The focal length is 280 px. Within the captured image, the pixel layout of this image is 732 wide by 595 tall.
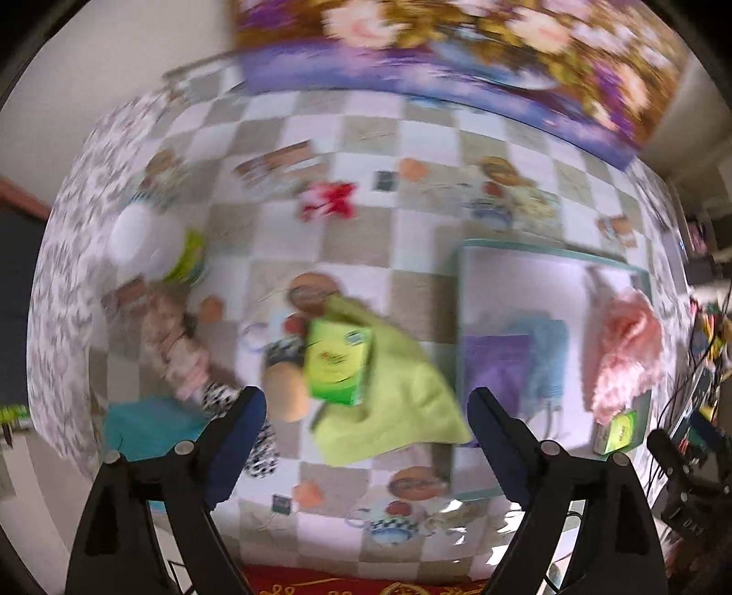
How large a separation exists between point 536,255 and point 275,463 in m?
0.323

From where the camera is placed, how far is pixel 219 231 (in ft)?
0.835

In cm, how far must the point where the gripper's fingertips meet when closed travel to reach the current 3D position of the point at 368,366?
8.3

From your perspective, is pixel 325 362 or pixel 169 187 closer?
pixel 325 362

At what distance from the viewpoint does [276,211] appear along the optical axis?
0.840 feet

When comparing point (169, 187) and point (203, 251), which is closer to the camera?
point (203, 251)

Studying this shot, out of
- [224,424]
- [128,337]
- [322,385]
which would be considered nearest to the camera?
[224,424]

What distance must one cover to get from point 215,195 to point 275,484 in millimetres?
310

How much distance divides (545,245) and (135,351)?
1.556ft

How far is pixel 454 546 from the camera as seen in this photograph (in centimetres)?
22.0

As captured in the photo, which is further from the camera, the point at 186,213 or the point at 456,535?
the point at 186,213

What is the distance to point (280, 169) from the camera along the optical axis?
10.27 inches

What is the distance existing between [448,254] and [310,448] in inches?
8.72

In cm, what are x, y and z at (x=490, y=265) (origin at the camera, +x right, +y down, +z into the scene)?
(12.1, -4.6, 24.7)

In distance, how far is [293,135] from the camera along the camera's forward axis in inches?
10.45

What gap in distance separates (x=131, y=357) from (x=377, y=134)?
38.0 cm

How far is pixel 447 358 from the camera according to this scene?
0.242m

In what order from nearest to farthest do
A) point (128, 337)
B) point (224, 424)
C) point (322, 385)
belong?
point (224, 424), point (322, 385), point (128, 337)

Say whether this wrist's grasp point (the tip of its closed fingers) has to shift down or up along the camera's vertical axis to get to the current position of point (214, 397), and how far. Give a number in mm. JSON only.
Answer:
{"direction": "down", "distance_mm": 38}

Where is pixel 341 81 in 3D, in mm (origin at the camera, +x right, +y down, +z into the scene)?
(-30, -290, 261)

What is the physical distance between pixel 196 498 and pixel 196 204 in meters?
0.306

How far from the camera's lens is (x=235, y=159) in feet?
0.863

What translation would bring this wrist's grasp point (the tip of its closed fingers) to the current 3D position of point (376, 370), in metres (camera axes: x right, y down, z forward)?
(0.009, 0.008, 0.079)

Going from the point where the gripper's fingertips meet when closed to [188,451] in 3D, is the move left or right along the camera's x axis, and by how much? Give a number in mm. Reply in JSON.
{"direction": "left", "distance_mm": 53}

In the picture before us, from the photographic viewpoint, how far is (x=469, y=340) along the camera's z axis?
21.7cm

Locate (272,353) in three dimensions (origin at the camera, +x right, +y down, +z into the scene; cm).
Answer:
(-8.3, 3.5, 24.3)

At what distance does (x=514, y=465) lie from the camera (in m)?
0.069
